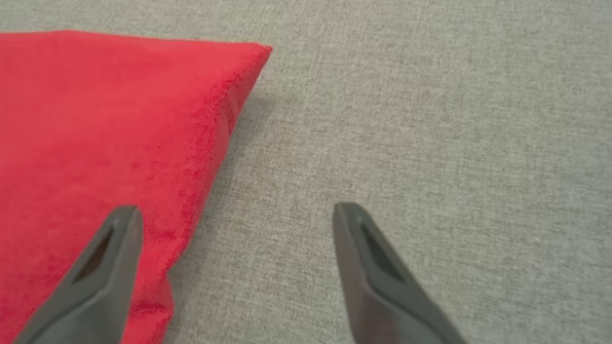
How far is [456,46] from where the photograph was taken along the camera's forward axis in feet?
0.745

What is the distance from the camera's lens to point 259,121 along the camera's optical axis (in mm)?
203

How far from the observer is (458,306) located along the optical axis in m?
0.157

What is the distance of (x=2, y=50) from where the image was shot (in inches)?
7.47

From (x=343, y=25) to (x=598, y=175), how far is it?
12.2cm

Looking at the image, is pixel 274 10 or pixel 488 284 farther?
pixel 274 10

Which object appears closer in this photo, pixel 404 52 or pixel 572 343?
pixel 572 343

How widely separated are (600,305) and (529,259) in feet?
0.072

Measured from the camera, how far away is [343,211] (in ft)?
0.346

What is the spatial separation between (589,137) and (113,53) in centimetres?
18.1

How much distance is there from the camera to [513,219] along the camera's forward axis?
174 millimetres

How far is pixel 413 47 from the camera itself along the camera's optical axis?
0.228 meters

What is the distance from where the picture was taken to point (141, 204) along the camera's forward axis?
14.8 cm

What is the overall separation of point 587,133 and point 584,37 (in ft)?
0.189

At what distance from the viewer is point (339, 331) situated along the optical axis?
0.154 m

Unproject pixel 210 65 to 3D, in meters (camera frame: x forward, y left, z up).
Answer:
(0.175, 0.035, 0.039)

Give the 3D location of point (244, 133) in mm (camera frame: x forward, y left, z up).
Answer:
(199, 26, 16)

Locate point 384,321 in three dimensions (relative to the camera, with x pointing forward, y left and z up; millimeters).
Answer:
(85, -13, -25)

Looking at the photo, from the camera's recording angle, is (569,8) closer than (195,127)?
No

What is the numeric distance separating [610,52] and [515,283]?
4.77 inches

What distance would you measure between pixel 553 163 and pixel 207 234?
0.413ft
